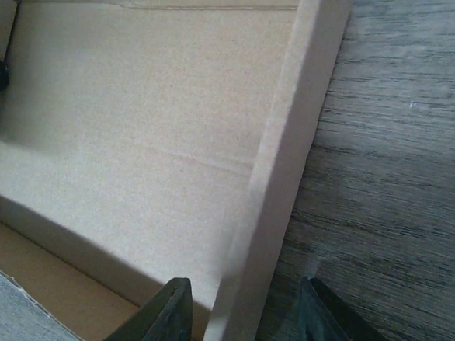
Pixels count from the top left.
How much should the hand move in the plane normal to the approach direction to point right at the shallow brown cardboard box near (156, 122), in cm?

Move 3.8 cm left and 4.1 cm up.

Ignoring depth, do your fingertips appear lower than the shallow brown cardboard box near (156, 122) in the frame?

Yes.

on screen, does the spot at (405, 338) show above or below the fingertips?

The spot at (405, 338) appears below the fingertips in the photo.

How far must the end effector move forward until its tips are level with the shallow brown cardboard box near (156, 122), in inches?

Looks like 2.3 in.

